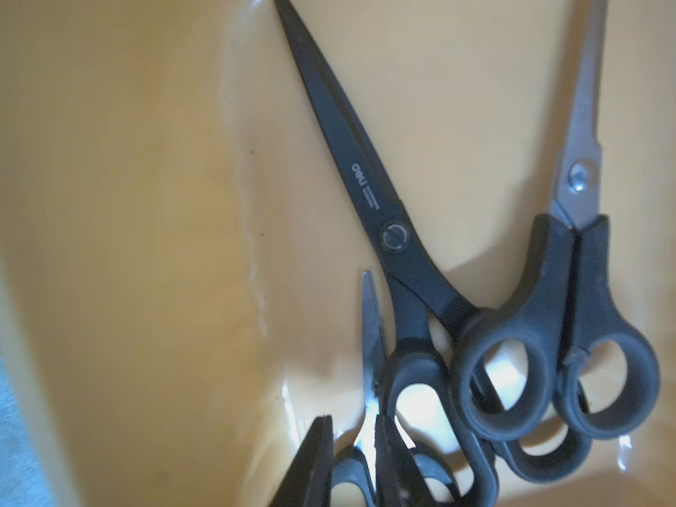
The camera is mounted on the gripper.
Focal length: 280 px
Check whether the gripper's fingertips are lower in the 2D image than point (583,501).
no
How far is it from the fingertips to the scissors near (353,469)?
27 millimetres
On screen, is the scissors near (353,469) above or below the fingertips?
below
